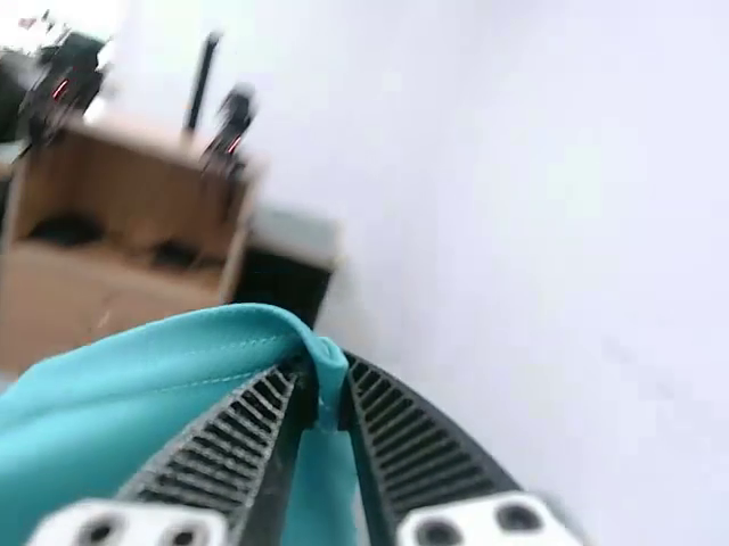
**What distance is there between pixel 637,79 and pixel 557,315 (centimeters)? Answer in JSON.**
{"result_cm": 36.7}

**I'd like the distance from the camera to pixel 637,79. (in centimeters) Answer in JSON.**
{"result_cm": 75.2}

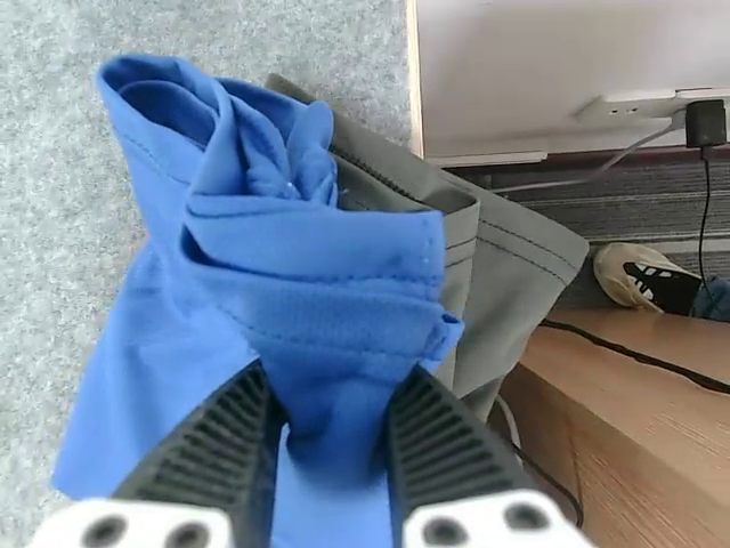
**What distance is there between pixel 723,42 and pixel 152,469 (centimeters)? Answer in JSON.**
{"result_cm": 69.3}

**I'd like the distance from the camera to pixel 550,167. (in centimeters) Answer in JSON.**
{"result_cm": 97.1}

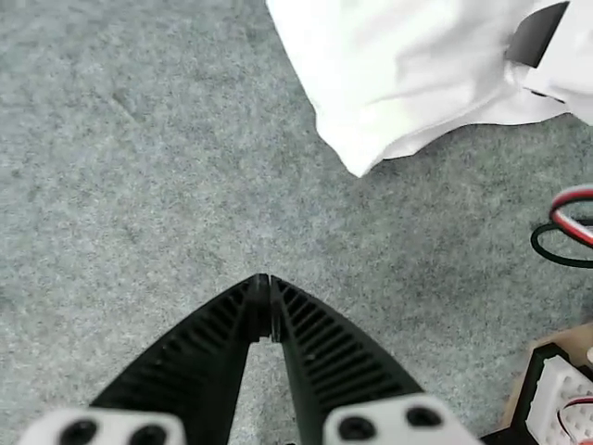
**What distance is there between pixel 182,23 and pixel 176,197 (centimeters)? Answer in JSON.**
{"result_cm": 9.8}

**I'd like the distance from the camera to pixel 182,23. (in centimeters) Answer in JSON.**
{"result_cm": 23.5}

